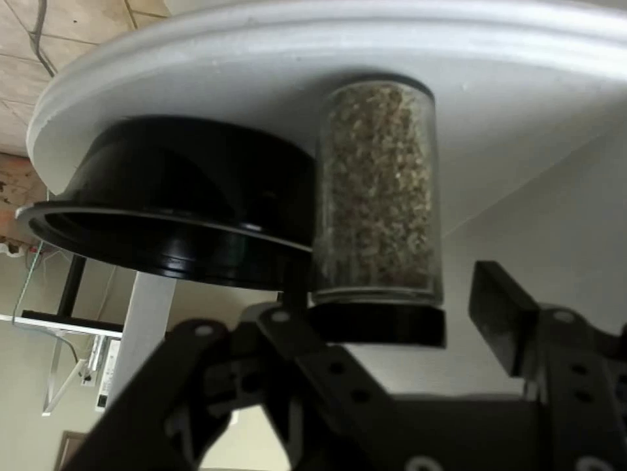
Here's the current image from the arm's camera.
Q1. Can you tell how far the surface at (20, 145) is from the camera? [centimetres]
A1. 211.2 cm.

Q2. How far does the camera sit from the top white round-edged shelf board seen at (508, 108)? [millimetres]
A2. 180 mm.

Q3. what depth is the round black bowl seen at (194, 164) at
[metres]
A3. 0.205 m.

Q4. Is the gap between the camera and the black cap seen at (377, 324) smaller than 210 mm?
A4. Yes.

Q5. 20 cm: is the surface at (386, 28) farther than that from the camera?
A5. No.

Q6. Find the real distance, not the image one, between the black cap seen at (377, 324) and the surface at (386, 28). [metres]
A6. 0.096 m.

